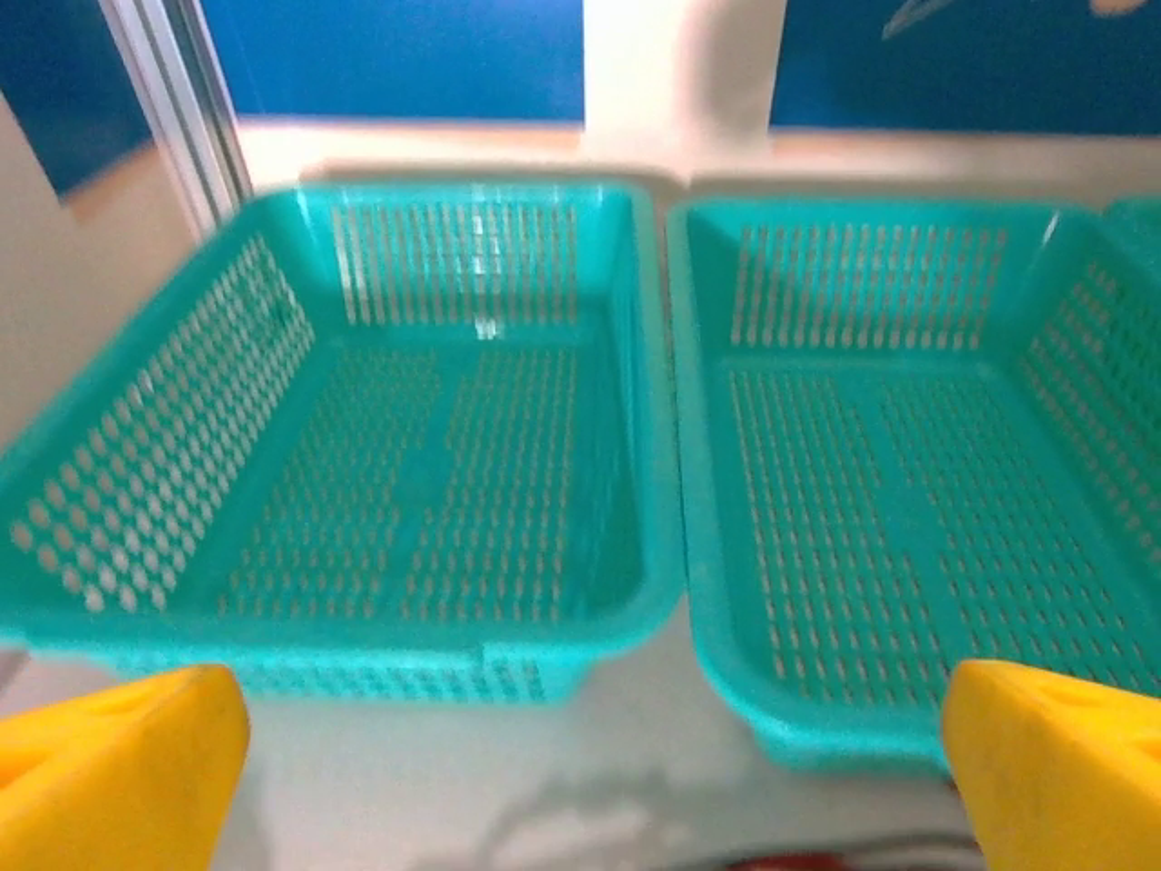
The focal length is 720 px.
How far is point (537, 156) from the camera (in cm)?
50.6
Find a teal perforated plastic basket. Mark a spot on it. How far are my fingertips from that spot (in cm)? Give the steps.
Where the fingertips would meet: pixel (593, 700), depth ≈ 9.4 cm
Teal perforated plastic basket: pixel (369, 463), depth ≈ 41.8 cm
Ahead = object depth - fingertip depth = 41.8 - 9.4 = 32.4 cm
Right of the fingertips ≈ -12.6 cm
Down from the fingertips ≈ -1.8 cm
Distance = √(ahead² + right² + down²) = √(32.4² + (-12.6)² + (-1.8)²) = 34.8 cm
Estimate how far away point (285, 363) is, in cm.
46.2
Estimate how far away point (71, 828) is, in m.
0.064
